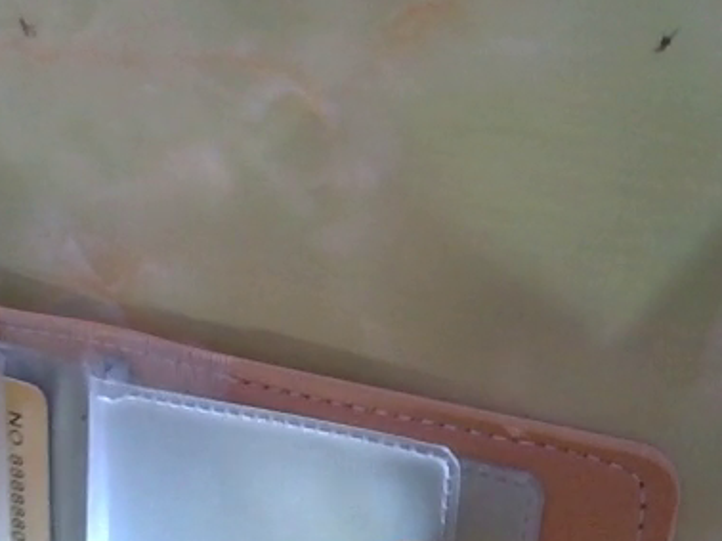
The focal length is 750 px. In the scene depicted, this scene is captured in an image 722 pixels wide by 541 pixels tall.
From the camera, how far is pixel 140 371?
11.3 centimetres

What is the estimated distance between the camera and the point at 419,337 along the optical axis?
9.4 centimetres

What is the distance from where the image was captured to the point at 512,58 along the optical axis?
0.278 ft

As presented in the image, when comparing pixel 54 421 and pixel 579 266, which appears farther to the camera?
pixel 54 421

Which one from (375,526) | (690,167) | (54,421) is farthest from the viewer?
(54,421)

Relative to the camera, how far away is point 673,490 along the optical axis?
8.3cm

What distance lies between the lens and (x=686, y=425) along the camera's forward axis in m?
0.082

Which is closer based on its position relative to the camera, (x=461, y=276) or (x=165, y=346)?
(x=461, y=276)

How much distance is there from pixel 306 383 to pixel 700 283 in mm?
51

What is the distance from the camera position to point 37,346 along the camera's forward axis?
0.398ft

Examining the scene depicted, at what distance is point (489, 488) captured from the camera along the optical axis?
92 mm

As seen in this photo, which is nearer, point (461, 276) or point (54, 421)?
point (461, 276)

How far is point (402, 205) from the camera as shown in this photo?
9.3cm

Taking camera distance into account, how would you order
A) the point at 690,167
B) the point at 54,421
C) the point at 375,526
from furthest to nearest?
1. the point at 54,421
2. the point at 375,526
3. the point at 690,167

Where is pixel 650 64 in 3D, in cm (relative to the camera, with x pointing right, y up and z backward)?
(3.1, 2.2, -7.9)

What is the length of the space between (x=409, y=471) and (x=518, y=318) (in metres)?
0.025

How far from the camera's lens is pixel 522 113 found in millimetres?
85

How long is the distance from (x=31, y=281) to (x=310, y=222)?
5.3 centimetres

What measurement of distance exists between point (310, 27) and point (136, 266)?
4.4 cm

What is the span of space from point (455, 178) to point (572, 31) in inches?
0.82

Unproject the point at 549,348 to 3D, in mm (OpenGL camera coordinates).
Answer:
(22, -9, -88)

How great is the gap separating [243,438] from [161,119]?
47 mm

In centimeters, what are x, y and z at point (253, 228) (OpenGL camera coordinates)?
(-1.5, 0.6, -10.3)
